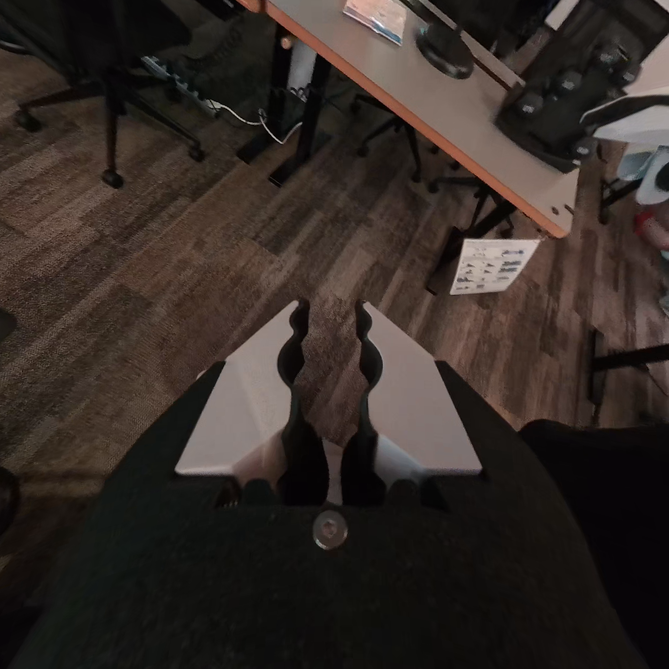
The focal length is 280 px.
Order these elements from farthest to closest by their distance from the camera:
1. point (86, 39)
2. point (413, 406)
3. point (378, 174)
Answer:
point (378, 174)
point (86, 39)
point (413, 406)

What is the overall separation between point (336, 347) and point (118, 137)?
4.587ft

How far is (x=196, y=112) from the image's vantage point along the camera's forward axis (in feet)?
4.860

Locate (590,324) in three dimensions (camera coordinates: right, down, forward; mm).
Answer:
(1839, -71, 2017)

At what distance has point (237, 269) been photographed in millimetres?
1283

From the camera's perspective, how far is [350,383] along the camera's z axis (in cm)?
128.7

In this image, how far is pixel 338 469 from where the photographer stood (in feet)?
3.100

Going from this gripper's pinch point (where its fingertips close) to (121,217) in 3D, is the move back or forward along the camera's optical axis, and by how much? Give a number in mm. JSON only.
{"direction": "forward", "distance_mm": 1034}

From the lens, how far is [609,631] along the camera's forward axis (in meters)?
0.042

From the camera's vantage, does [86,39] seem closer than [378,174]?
Yes

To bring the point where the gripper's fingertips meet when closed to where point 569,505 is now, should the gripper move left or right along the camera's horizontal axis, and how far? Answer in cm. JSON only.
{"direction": "right", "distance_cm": 17.2}

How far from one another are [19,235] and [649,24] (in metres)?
2.835

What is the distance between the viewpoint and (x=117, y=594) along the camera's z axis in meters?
0.043

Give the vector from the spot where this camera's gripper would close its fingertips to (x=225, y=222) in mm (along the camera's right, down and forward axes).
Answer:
(-518, -517, 1183)

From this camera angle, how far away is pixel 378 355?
98mm

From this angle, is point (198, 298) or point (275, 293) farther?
point (275, 293)

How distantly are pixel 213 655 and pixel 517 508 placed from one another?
0.057 meters

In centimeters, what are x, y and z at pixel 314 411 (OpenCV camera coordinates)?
(-8.7, 32.9, 119.6)

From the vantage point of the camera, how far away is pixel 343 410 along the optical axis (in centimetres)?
124.0

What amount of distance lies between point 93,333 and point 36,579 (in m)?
0.738

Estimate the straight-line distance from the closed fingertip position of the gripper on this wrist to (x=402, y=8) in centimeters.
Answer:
156.6

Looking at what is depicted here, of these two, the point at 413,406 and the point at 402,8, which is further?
the point at 402,8

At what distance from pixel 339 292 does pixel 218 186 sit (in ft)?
2.604

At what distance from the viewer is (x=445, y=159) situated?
2.064 m

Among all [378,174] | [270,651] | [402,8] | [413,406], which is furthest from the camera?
[378,174]

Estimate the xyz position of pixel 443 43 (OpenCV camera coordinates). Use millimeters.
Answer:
(403, -1080, 1042)

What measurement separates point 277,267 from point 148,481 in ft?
4.466
